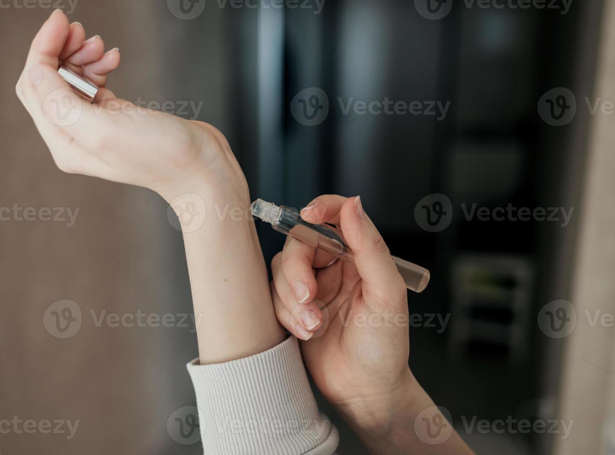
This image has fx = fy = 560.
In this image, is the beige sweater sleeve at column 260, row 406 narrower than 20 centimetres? Yes.
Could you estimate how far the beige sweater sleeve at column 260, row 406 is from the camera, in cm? Approx. 42.9 centimetres.
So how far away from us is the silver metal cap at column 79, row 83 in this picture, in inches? Approx. 15.0 inches.
